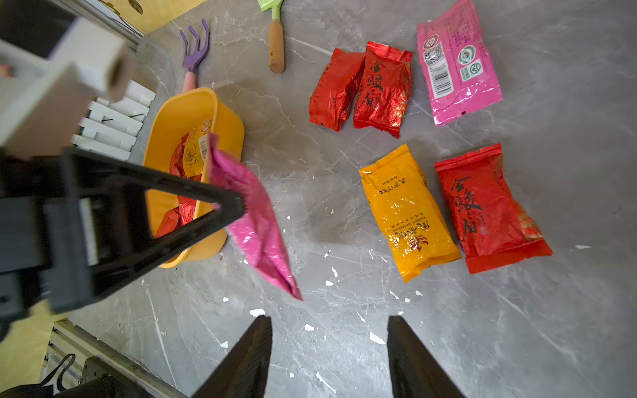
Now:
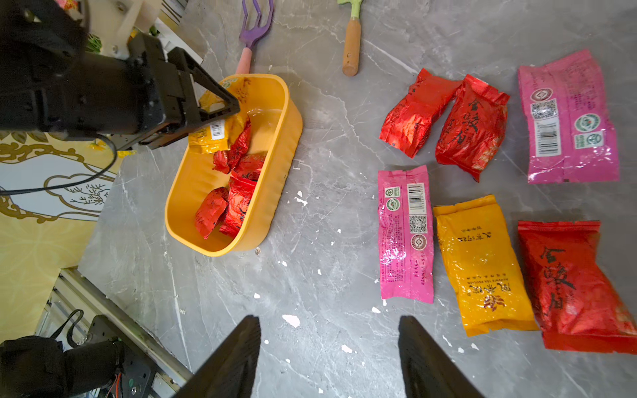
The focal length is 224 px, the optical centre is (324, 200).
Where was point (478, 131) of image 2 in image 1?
[383, 90]
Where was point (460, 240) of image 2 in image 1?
[381, 192]
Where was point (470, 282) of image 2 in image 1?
[395, 229]
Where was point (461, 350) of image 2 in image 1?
[407, 300]
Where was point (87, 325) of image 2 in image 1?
[80, 369]
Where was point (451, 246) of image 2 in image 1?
[376, 201]
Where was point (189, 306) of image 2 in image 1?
[168, 326]
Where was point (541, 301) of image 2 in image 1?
[458, 229]
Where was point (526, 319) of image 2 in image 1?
[451, 252]
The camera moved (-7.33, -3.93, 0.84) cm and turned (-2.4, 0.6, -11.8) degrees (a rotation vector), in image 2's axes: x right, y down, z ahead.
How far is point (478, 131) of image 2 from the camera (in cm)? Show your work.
Same point in image 1: (383, 90)
Lens distortion: small, but non-square pixels can throw off triangulation
Depth by eye ≈ 22.6 cm
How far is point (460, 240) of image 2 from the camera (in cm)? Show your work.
Same point in image 1: (381, 192)
Lens distortion: small
Corrected for the turn = (381, 192) rotated by (2.4, -0.6, 11.8) degrees = (380, 194)
Parallax in x = 380 - 460 = -80 px
Pixels from centre = 380 - 324 = 56 px
Depth = (focal length · move right - pixels from centre · move ahead) / parallax = (224 · (-7.33) - 56 · 0.84) / (-80) = (-1641.92 - 47.04) / (-80) = -1688.96 / (-80) = 21.1 cm
